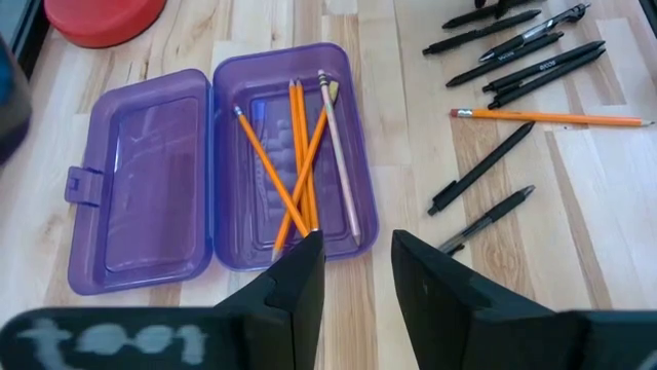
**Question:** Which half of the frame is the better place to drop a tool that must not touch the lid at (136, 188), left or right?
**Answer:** right

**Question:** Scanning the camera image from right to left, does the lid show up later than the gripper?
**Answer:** yes

